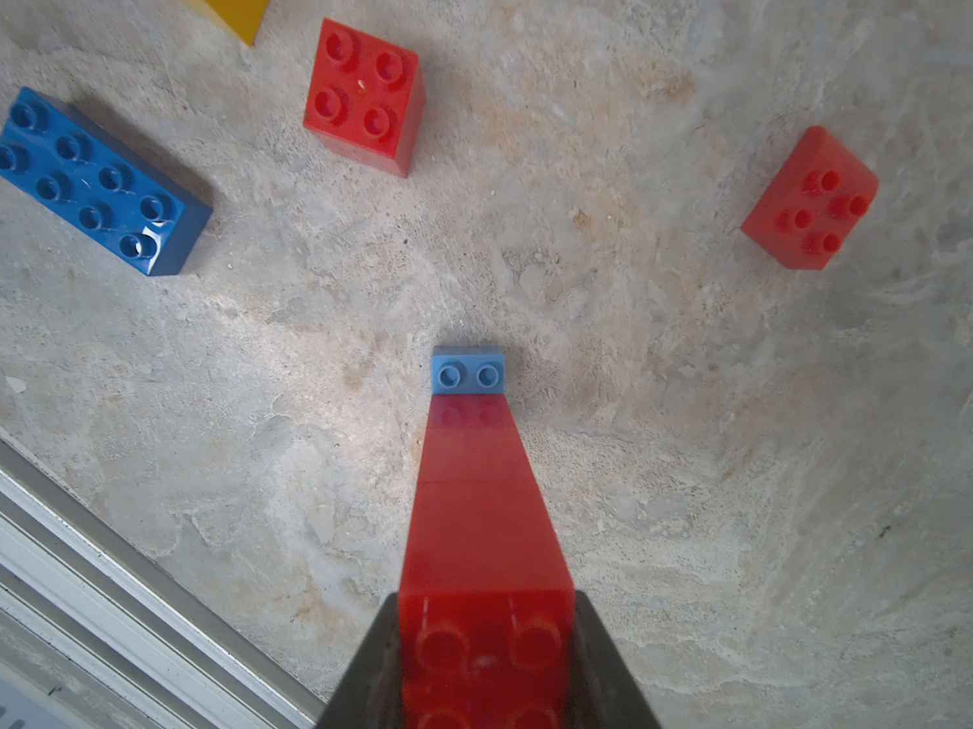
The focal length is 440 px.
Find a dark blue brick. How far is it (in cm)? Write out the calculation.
Location: (83, 174)
Opposite edges: (70, 223), (124, 145)
Apparent size = sqrt((124 - 70)^2 + (223 - 145)^2) = 95 px
Actual size: about 3.2 cm
Distance = focal length * actual size / apparent size = 440 * 3.2 / 95 = 14.8 cm
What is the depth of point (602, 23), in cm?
16.9
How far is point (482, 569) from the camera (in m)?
0.081
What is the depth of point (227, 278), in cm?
18.3
